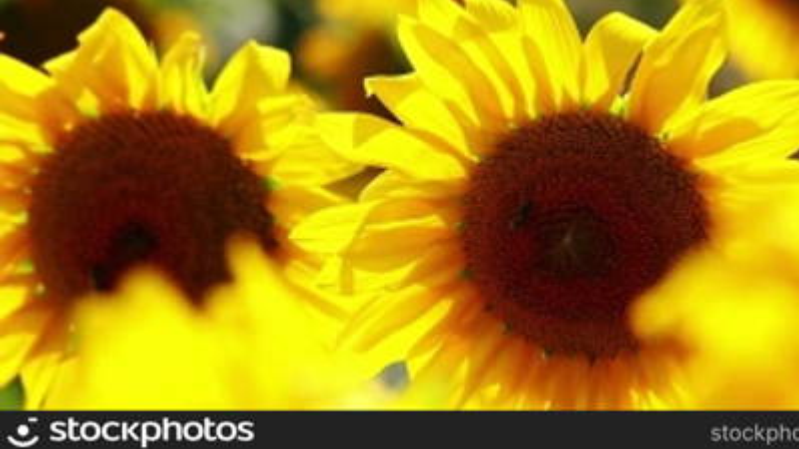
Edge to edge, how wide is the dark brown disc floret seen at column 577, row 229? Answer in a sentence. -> Side to side, the width of the dark brown disc floret seen at column 577, row 229 is about 3.2 inches.
